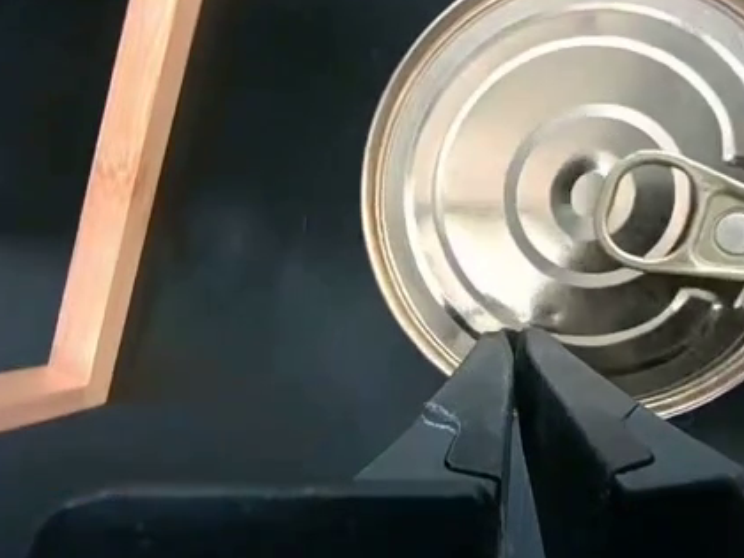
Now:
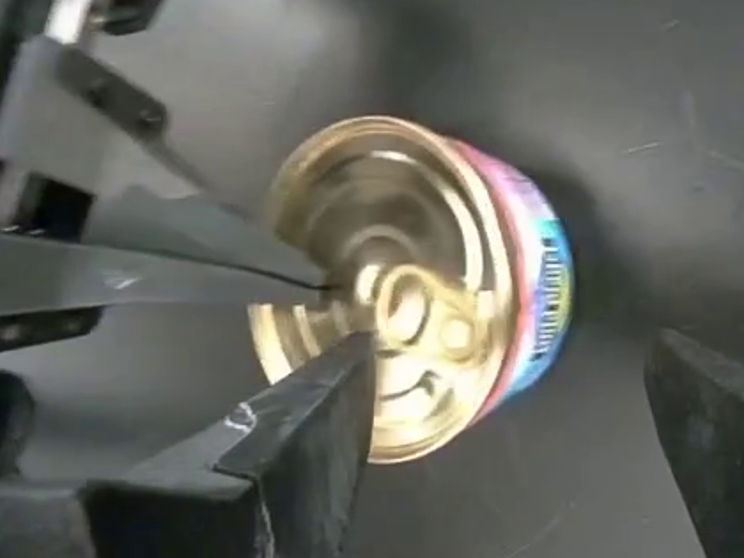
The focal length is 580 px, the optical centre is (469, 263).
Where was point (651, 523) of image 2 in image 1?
out of view
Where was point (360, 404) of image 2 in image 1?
on the gripper
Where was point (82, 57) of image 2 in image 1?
out of view
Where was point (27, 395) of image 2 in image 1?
out of view
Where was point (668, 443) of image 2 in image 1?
on the gripper
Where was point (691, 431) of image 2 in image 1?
on the gripper
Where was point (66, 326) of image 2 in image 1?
out of view
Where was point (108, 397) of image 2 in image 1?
out of view
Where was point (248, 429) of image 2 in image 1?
on the gripper
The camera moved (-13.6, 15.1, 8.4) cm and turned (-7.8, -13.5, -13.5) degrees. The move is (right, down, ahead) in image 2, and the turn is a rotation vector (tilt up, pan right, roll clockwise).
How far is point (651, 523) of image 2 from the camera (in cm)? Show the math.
Match in image 1: out of view, so can't triangulate
Estimated depth ≈ 15.9 cm
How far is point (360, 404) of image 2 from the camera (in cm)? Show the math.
Match in image 1: it moves with the camera, so can't triangulate
Estimated depth ≈ 9.3 cm
